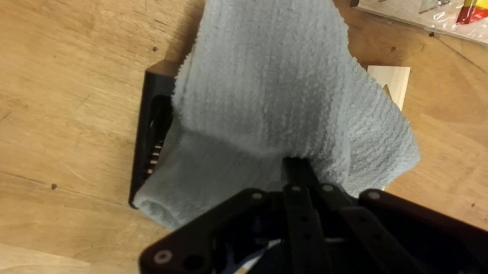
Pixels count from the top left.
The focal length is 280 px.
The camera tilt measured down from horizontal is 68 degrees.
